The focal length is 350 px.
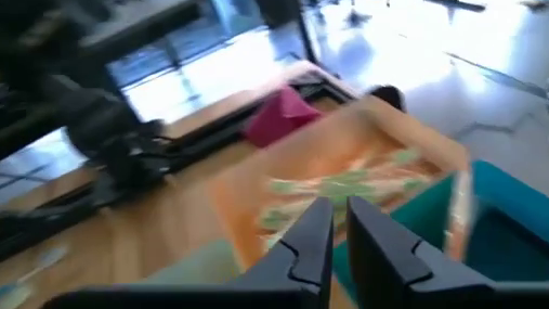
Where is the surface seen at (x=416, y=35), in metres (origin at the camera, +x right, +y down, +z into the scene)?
(1.076, -0.904, 2.543)

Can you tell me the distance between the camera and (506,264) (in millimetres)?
300

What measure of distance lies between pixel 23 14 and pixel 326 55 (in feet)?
8.575

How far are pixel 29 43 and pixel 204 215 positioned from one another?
277 mm

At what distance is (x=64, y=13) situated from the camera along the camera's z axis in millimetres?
321

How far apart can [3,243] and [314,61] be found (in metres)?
2.301

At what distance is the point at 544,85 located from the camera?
1.674m

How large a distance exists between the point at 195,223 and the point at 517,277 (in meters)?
0.380

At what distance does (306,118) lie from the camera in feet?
1.702

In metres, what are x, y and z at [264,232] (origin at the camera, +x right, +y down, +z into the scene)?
(-0.010, 0.093, 0.423)

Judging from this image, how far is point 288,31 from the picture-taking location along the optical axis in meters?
3.228

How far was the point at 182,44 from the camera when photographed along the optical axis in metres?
3.352

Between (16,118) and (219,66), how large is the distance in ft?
7.828

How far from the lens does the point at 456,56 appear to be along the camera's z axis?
215.8cm

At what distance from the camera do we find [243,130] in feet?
1.996

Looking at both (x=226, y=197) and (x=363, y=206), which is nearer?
(x=363, y=206)

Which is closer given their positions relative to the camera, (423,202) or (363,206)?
(363,206)

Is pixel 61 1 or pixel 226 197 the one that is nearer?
pixel 61 1

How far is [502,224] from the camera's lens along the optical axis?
323 millimetres

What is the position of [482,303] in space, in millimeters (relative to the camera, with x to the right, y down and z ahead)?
(22, 16, 36)

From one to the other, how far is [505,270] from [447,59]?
7.259 ft

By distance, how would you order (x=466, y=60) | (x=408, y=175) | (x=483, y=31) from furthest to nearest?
(x=483, y=31) → (x=466, y=60) → (x=408, y=175)

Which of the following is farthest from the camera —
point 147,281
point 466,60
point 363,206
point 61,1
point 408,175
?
point 466,60
